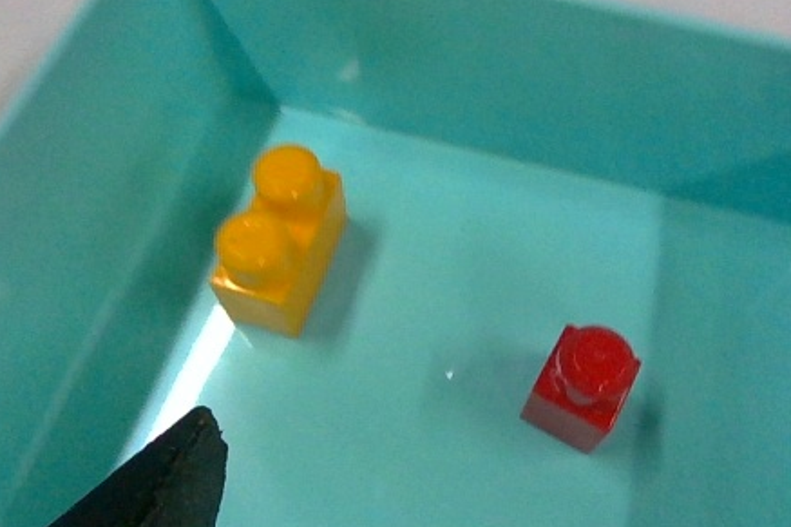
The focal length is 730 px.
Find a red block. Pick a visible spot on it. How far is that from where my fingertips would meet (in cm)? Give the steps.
Where the fingertips would meet: pixel (517, 411), depth ≈ 10.1 cm
Red block: pixel (581, 383), depth ≈ 24.4 cm
Forward = object depth - fingertip depth = 24.4 - 10.1 = 14.3 cm
Right of the fingertips ≈ 3.4 cm
Down from the fingertips ≈ 2.3 cm
Distance = sqrt(forward^2 + right^2 + down^2) = sqrt(14.3^2 + 3.4^2 + 2.3^2) = 14.9 cm
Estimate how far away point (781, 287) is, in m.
0.321
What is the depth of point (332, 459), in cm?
28.2
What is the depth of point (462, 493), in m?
0.277
